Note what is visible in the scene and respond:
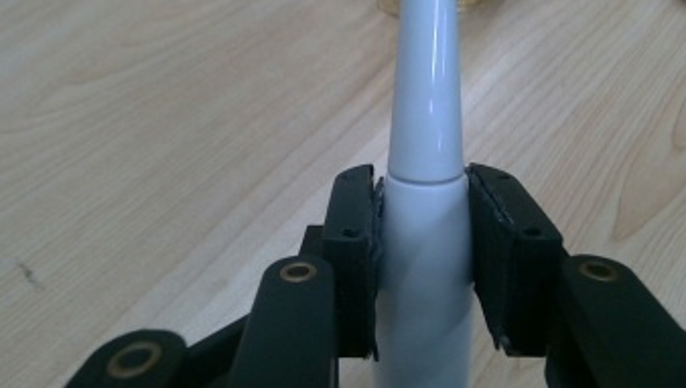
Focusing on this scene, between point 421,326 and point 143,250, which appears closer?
point 421,326

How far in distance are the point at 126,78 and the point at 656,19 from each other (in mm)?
268

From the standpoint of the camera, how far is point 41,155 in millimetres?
207

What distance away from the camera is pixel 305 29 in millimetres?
219

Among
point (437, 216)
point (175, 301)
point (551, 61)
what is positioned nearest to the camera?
point (437, 216)

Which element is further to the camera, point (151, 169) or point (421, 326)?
point (151, 169)

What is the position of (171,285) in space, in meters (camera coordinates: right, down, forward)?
(-0.070, 0.038, 0.188)

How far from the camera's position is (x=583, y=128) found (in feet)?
0.648

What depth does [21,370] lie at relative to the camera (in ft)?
0.599

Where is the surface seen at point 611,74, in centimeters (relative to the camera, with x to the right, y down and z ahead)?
(13.3, -5.9, 20.4)

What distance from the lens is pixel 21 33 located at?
22.5 cm

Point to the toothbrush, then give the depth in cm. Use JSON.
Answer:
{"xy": [427, 86], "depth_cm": 8.6}

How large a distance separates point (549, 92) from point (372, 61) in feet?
0.285

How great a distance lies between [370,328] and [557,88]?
0.174 metres

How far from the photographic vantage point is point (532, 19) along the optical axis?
0.703 ft

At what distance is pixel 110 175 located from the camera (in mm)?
203

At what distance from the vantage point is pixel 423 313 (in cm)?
9.3

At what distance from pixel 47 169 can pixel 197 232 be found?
0.250ft
